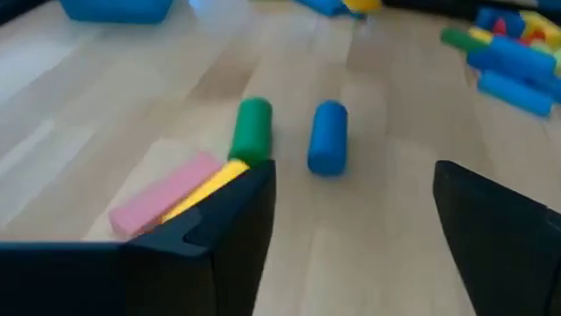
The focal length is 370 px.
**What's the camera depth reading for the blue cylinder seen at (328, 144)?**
approximately 277 millimeters

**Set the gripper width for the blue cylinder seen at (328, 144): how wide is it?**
approximately 28 millimeters

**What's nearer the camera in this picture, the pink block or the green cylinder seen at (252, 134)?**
the pink block

